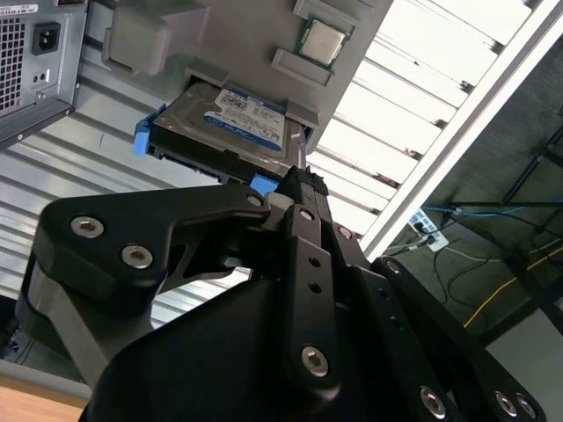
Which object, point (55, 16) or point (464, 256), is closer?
point (55, 16)

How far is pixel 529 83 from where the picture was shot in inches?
43.27

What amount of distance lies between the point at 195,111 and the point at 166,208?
17.0 centimetres

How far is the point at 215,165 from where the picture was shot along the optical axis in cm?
22.0

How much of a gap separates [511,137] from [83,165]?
131.4 centimetres

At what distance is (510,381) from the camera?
84mm

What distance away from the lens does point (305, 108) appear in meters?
0.341

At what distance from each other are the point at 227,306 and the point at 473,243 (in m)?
1.546

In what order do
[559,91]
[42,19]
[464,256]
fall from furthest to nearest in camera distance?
1. [464,256]
2. [559,91]
3. [42,19]

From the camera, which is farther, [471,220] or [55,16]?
[471,220]

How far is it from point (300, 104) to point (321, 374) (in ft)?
1.016

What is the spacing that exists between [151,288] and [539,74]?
4.566ft

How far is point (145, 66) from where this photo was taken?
19.9cm

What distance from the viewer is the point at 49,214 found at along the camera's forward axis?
2.79 inches

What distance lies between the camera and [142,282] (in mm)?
68

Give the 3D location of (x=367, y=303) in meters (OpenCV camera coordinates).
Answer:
(0.022, 0.024, 0.088)

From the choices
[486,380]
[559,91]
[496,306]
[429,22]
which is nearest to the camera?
[486,380]

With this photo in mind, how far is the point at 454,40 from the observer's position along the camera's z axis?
315 millimetres

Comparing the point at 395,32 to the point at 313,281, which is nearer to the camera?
the point at 313,281

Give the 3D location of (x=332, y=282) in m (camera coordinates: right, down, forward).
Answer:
(0.013, 0.019, 0.089)

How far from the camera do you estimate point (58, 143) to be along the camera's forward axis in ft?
1.266

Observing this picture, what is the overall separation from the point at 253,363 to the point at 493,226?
155.6 centimetres

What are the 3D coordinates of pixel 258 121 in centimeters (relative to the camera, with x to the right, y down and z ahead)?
(-1.7, -6.9, 27.6)
